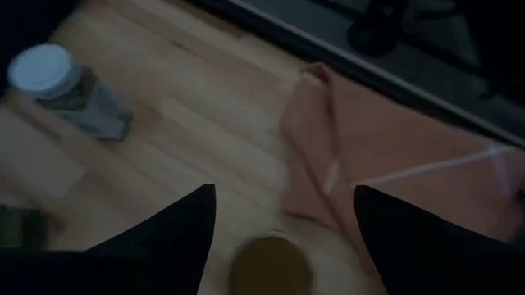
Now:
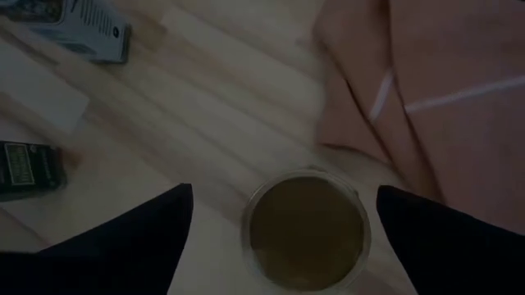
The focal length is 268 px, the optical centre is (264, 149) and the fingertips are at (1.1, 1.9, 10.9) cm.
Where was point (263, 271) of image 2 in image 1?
out of view
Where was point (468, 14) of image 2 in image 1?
[393, 119]
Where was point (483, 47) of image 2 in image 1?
[406, 143]
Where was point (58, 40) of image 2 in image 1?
[76, 122]
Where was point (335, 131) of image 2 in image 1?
[296, 202]
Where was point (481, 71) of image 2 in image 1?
[407, 159]
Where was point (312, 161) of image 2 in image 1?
[277, 226]
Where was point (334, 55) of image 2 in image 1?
[295, 142]
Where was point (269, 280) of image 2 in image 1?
out of view
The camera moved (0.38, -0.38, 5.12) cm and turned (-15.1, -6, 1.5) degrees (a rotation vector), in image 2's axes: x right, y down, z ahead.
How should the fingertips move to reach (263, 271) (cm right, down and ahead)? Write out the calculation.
In image 1: out of view, so can't triangulate
Depth ≈ 12.1 cm
Right of the camera = (x − centre x) × depth ÷ focal length = (263 − 264) × 12.1 ÷ 268 = 0.0 cm
Down from the camera = (y − centre y) × depth ÷ focal length = (271 − 149) × 12.1 ÷ 268 = 5.5 cm
From the fingertips = (right, down, depth) − fingertips = (0.0, 5.5, 12.1) − (1.1, 1.9, 10.9) = (-1.1, 3.6, 1.2) cm
Between the fingers? no
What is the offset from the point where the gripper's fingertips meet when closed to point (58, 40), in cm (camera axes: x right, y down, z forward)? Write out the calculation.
In image 1: (76, 122)
Lens distortion: small
Without the rotation = (76, 122) rotated by (15.1, 6, -1.5) degrees = (104, 56)
Parallax in x = 104 − 58 = 46 px
Pixels from centre = 104 − 264 = -160 px
Depth = (focal length × move right − pixels from centre × move ahead) ÷ parallax = (268 × 0.38 − (-160) × 5.12) ÷ 46 = (101.84 − (-819.2)) ÷ 46 = 921.04 ÷ 46 = 20.0 cm
Right of the camera ≈ -15.7 cm
Down from the camera ≈ -8.3 cm
From the fingertips = (right, down, depth) − fingertips = (-15.7, -8.3, 20.0) − (1.1, 1.9, 10.9) = (-16.8, -10.2, 9.1) cm
Between the fingers? no
